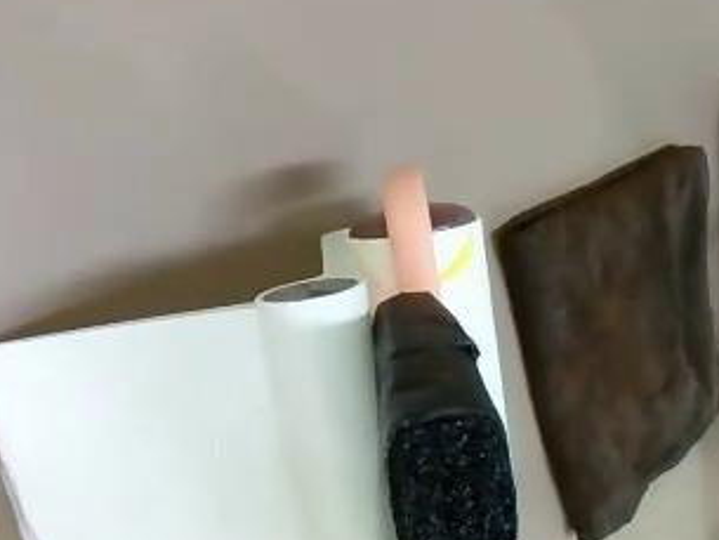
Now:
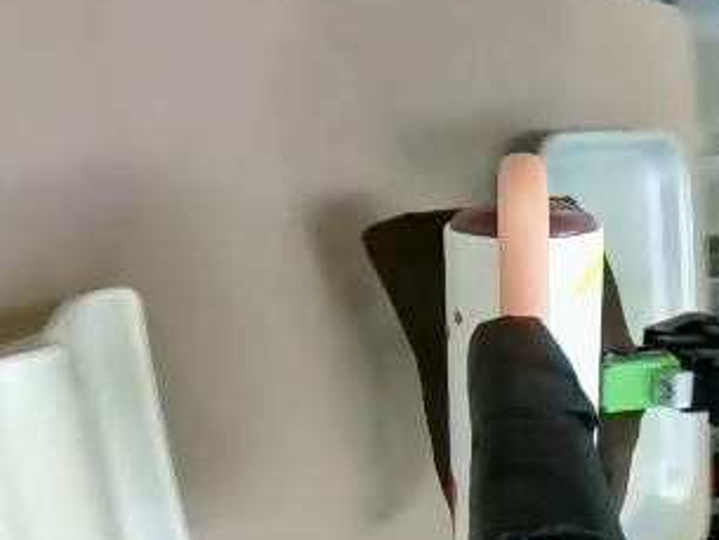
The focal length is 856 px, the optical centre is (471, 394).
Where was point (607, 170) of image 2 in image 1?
out of view
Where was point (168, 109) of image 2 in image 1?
[414, 42]
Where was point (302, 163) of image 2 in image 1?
[543, 100]
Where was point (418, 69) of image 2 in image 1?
[648, 8]
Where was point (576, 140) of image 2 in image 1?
out of view
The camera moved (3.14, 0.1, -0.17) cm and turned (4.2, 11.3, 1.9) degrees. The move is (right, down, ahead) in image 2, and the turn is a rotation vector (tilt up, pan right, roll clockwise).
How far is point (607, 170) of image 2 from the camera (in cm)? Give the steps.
In image 1: out of view, so can't triangulate
Depth by eye: about 66.3 cm
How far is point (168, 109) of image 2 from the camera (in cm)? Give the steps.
In image 1: (414, 42)
Lens distortion: too large to triangulate
Depth by eye: about 30.5 cm
